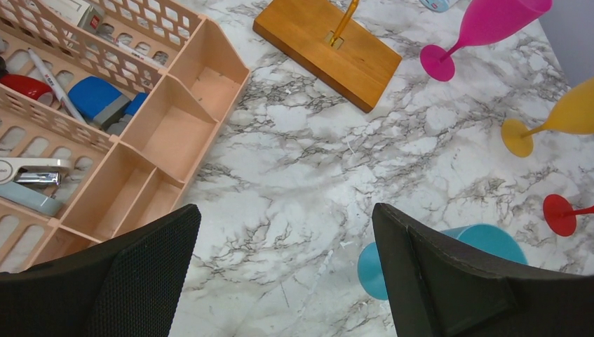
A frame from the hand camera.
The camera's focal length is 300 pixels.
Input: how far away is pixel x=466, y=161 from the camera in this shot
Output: Close to 49.4 centimeters.
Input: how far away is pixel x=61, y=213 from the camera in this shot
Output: Close to 30.6 centimeters.
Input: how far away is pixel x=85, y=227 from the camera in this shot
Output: Close to 28.3 centimeters.
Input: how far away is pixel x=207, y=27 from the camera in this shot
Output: Close to 33.5 centimeters.
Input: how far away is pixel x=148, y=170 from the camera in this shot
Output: Close to 32.0 centimeters.
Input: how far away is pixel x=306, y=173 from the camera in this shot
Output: Close to 40.4 centimeters.
